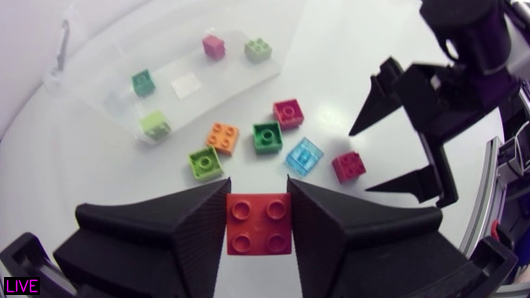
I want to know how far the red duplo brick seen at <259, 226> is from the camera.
Looks like 9.7 cm.
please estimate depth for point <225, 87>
It's 25.1 cm away.
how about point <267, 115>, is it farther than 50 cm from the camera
no
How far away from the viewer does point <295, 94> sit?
The depth is 29.4 cm.
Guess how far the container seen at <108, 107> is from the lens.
Its depth is about 14.5 cm.
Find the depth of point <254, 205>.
Point <254, 205> sits about 9.9 cm away.
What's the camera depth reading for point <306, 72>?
That's 31.1 cm.
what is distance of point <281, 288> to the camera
Maybe 20.1 cm.
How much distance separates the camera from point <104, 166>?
Point <104, 166> sits about 23.8 cm away.
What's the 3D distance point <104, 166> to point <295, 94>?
Approximately 30.1 cm.
